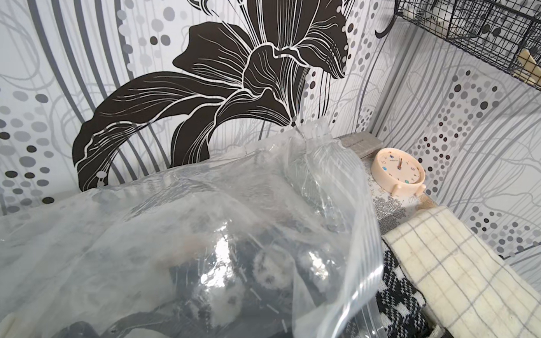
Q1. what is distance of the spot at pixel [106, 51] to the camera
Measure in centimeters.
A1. 36.6

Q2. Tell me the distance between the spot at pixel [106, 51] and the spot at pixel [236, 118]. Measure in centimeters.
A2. 21.0

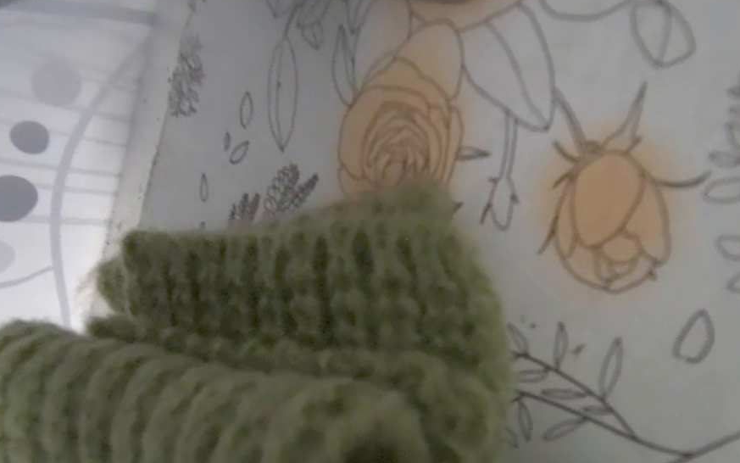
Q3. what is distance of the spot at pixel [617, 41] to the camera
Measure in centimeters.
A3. 8.8

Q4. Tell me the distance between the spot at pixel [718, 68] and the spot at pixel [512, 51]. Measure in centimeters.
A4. 2.9

